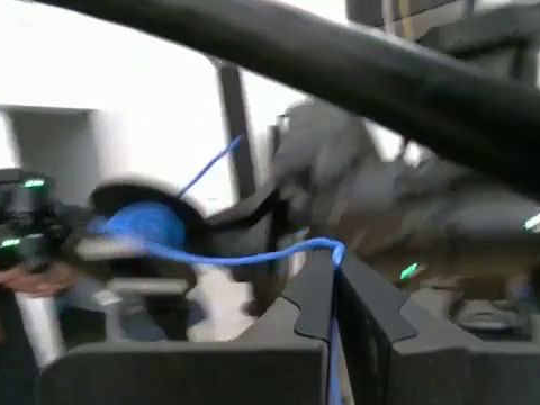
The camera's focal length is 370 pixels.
Question: Relative to the camera, is the spot at [381, 343] farther off than the spot at [100, 55]? (yes/no)
Answer: No.

Question: What's the depth of the spot at [365, 316] in this frame? (Unit: inches) A rough figure will do. Spell it out.
Answer: Three inches.

Question: Does the camera see the spot at [183, 122] from a shorter distance than the spot at [288, 308]? (yes/no)
Answer: No.

